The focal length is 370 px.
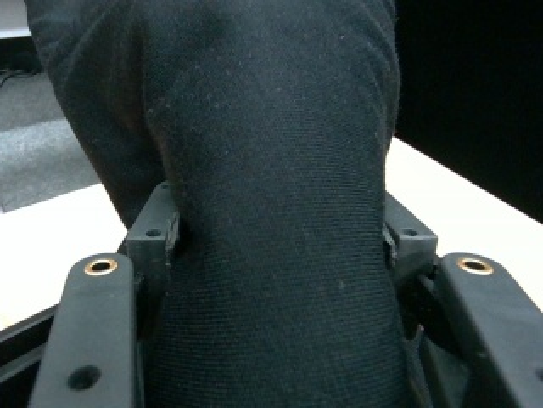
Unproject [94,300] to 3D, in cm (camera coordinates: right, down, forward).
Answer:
(-3.0, 1.6, 6.0)

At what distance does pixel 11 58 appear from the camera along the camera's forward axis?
1.751 meters

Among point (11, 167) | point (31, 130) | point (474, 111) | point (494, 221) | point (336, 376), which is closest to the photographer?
point (336, 376)

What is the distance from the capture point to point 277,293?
0.068 meters

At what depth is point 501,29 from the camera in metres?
0.888

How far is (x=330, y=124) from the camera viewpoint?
7.9cm

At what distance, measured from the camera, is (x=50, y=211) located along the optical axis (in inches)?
13.41

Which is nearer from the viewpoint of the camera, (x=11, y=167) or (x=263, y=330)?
(x=263, y=330)

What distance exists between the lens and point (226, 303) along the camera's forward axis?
67 millimetres

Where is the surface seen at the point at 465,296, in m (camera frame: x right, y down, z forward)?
(0.033, 0.016, 0.065)

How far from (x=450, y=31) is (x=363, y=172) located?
1077 mm

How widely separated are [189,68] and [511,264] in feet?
1.403

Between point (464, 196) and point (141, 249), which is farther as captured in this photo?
point (464, 196)

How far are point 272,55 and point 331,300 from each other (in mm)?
51

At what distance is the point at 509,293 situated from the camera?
6.7 centimetres

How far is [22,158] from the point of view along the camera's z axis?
1301 mm

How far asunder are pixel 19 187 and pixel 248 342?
1.419 m
